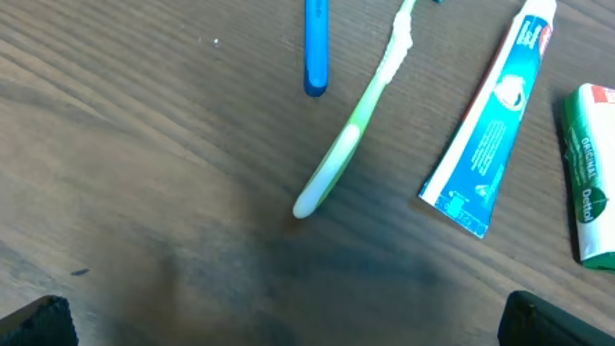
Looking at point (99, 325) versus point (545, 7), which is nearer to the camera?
point (99, 325)

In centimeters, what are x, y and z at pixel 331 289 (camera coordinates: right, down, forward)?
(0.9, 4.6, 18.1)

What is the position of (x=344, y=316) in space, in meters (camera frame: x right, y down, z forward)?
(0.014, 0.055, 0.178)

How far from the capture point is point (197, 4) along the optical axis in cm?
22.5

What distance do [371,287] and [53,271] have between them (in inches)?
4.83

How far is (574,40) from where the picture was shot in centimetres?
27.1

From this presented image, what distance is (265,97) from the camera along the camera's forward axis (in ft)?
0.692

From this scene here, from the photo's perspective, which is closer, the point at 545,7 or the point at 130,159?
the point at 130,159

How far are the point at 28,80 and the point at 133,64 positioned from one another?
0.046 metres

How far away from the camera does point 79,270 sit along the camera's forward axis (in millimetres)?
163

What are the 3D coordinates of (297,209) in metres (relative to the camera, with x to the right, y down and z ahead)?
(-0.005, 0.015, 0.187)

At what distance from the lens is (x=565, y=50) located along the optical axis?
266 mm

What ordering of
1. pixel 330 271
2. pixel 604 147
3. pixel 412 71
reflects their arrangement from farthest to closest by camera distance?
pixel 412 71, pixel 604 147, pixel 330 271

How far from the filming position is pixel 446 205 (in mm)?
200

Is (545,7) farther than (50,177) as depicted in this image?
Yes

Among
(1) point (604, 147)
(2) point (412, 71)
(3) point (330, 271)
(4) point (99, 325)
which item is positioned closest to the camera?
(4) point (99, 325)

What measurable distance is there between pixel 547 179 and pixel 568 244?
1.26 inches

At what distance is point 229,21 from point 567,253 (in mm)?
194

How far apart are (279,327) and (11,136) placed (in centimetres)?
13.4

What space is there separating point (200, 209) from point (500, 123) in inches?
5.59

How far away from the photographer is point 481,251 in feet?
0.662

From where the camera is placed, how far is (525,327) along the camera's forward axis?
9.0 cm

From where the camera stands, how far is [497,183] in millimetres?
207
